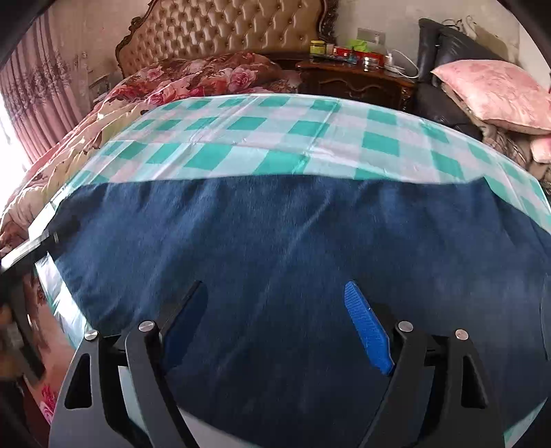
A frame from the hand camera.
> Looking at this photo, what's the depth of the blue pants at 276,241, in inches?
6.5 in, roughly.
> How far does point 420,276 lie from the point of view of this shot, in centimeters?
It's 12.9 cm away.
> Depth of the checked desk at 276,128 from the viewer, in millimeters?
Around 314 mm.
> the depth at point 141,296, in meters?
It's 0.149 m away.
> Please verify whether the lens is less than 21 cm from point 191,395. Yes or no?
yes
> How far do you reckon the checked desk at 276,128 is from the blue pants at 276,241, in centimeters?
Roughly 22.7 cm in a straight line.
